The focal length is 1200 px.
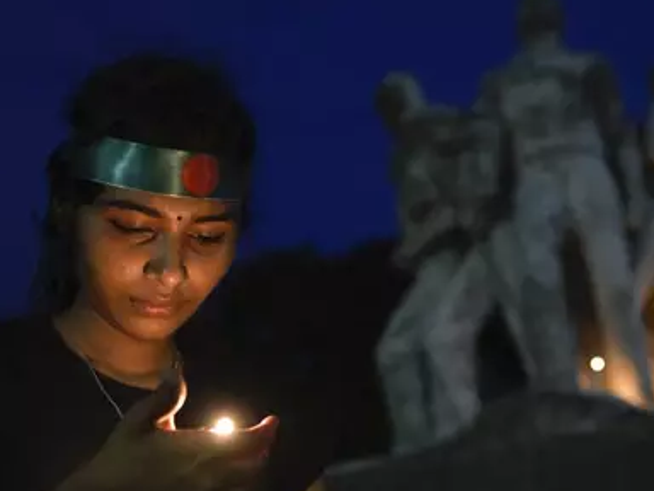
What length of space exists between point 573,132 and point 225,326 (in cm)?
940

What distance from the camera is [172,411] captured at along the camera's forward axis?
1.60 m

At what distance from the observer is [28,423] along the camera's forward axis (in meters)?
1.84

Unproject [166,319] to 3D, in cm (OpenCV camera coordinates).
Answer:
(-26, 12, 193)

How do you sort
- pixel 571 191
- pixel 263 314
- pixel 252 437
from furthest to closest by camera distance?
1. pixel 263 314
2. pixel 571 191
3. pixel 252 437

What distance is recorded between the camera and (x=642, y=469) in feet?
25.4

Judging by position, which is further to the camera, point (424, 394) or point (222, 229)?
point (424, 394)

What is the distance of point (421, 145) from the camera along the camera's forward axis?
39.5ft

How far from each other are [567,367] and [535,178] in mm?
1835

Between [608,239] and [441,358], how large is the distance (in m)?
1.97

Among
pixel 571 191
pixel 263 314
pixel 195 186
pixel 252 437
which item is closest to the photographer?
pixel 252 437

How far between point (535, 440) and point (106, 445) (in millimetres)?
7095

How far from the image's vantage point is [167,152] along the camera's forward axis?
1888 mm

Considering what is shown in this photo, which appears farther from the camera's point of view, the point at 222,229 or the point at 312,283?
the point at 312,283

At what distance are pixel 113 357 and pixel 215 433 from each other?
0.49 m

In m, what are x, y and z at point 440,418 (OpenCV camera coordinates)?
(1.09, 1.66, 11.50)

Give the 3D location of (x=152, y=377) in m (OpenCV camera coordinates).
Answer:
(-0.29, 0.22, 2.03)

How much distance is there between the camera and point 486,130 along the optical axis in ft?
38.3

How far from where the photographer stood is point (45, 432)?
6.05 feet

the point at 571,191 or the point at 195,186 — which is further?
the point at 571,191

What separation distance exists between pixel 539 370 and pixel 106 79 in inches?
386

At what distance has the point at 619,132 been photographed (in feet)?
39.3

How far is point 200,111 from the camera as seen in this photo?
1976 millimetres
